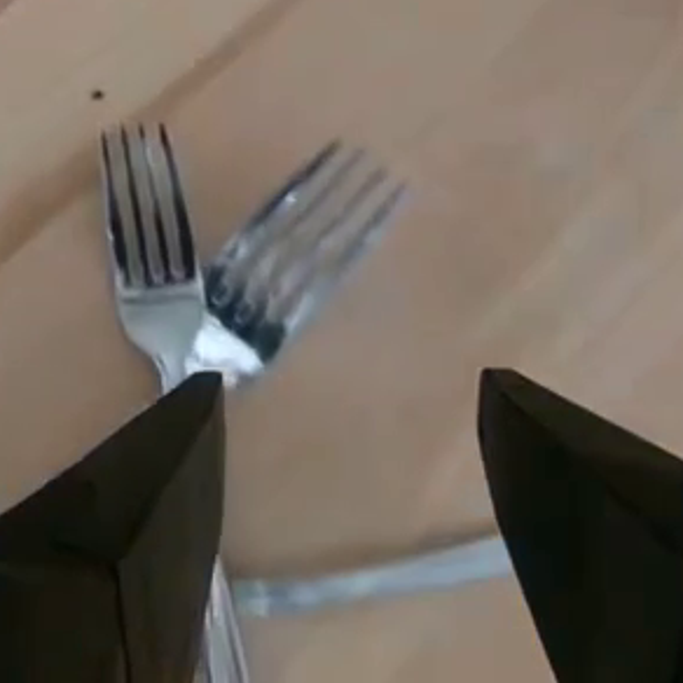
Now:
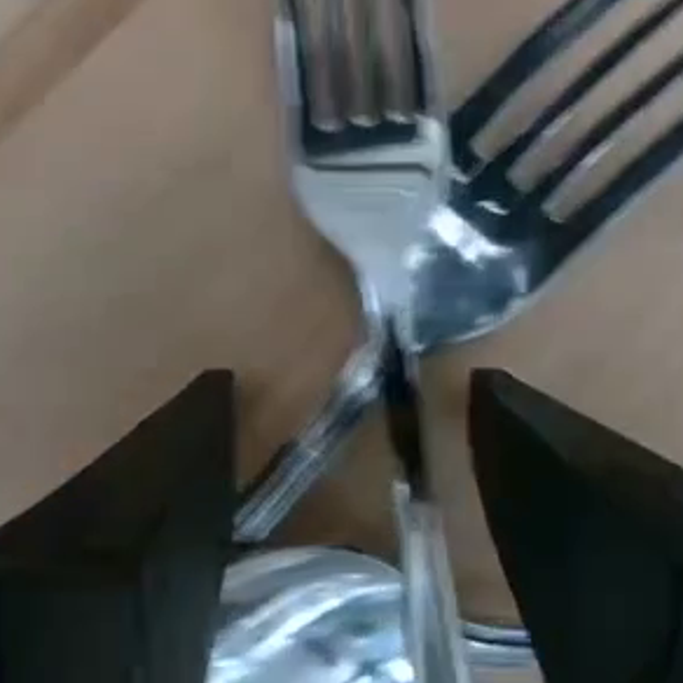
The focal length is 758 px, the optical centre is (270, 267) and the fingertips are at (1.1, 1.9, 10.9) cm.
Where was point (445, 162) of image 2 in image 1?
[205, 295]
